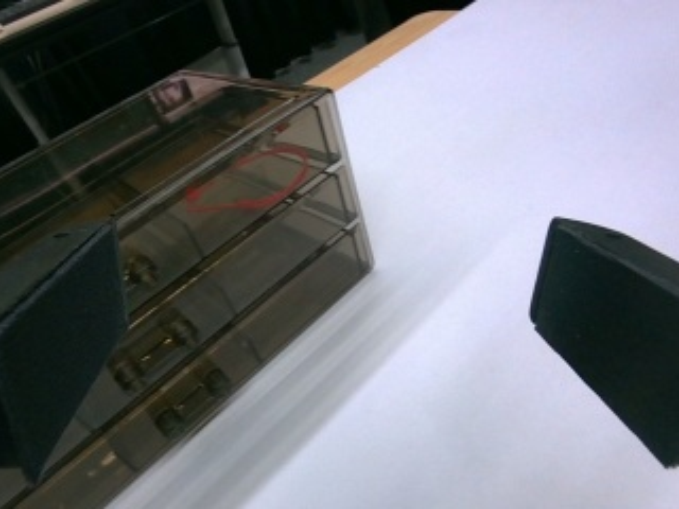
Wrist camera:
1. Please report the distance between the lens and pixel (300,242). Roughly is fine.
210 millimetres
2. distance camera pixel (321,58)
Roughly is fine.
2418 millimetres
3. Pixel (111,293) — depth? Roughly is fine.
87 millimetres
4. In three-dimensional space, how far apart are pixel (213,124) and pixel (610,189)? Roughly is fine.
228 millimetres
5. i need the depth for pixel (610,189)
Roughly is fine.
269 millimetres
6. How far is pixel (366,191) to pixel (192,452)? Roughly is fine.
197 millimetres
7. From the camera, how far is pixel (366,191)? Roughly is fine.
320 millimetres
